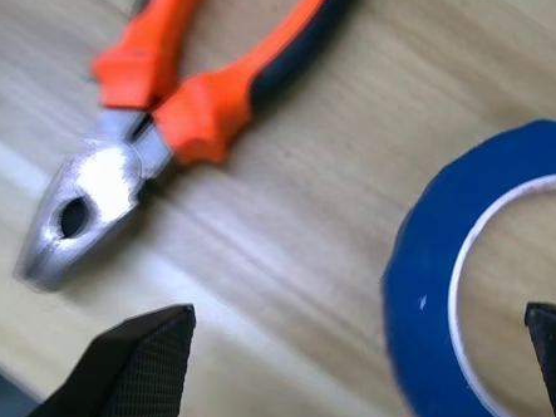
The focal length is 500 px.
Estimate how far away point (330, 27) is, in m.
0.154
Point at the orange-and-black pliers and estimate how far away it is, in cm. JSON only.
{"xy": [157, 122], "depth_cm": 14.2}
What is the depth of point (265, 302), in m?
0.150
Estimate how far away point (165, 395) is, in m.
0.084
